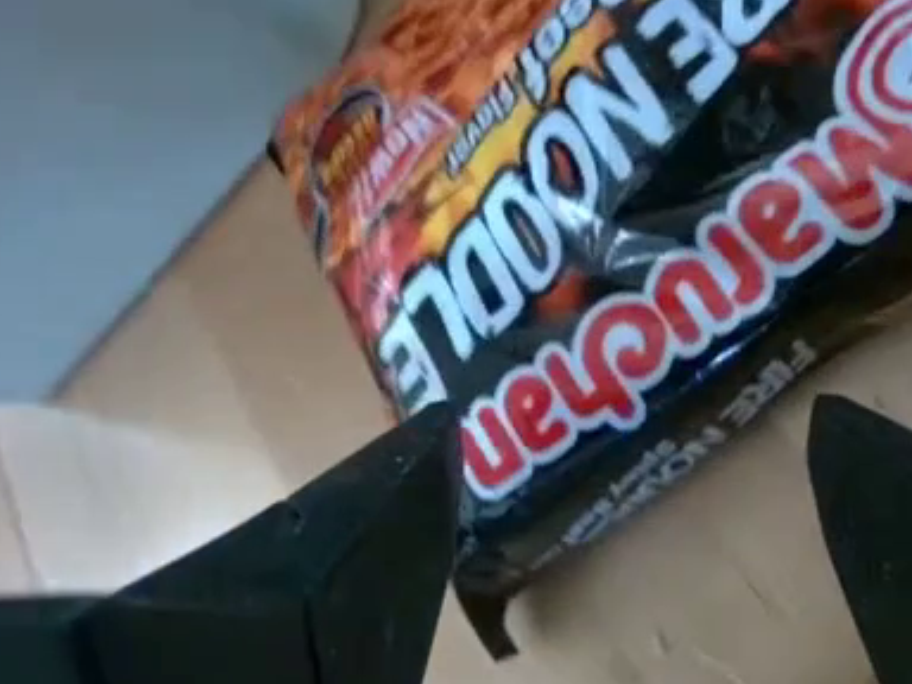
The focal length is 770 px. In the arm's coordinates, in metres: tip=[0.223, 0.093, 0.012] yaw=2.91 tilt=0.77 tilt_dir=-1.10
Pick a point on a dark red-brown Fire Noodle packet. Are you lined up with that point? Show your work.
Dark red-brown Fire Noodle packet: pixel (689, 186)
Spot straight below the gripper: (643, 435)
Offset right in the picture ≈ 0.012 m
Offset up in the picture ≈ 0.033 m
Picture right, in the arm's axes = (cos(yaw), sin(yaw)) = (cos(2.91), sin(2.91)) = (-0.973, 0.230)
Picture up, in the arm's axes = (-sin(yaw), cos(yaw)) = (-0.230, -0.973)
Move = offset right × picture right + offset up × picture up = 0.012 × (-0.973, 0.230) + 0.033 × (-0.230, -0.973) = (-0.019, -0.029) m
Goal = tip + move = (0.223, 0.093) + (-0.019, -0.029) = (0.204, 0.064) m
Length of the move = √((-0.019)² + (-0.029)²) = 0.035 m
Lined up (within 0.02 m)? 0.035 ≥ 0.02, so no
